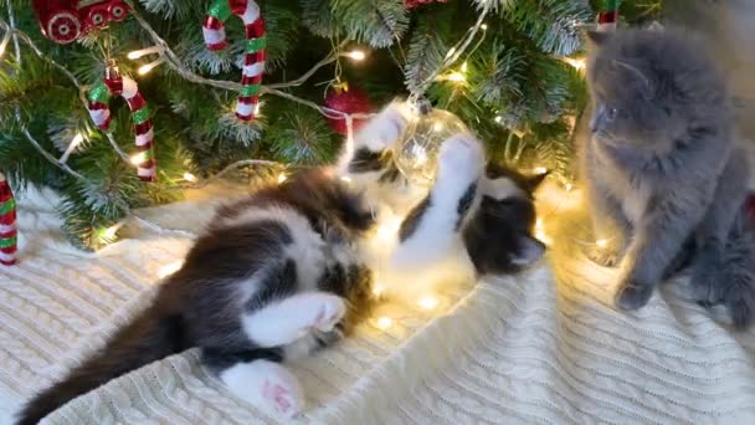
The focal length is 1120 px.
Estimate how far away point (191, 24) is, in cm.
109.0
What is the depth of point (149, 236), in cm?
118.7
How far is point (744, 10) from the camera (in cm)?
134.1
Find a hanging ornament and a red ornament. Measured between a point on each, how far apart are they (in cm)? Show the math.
Hanging ornament: pixel (137, 116), depth ≈ 108.8 cm
Red ornament: pixel (347, 105), depth ≈ 117.3 cm
Gap in the image plane ≈ 20.2 cm
Depth gap = 117.3 − 108.8 = 8.5 cm
Total distance = √(gap in the image plane² + depth gap²) = √(20.2² + 8.5²) = 21.9 cm
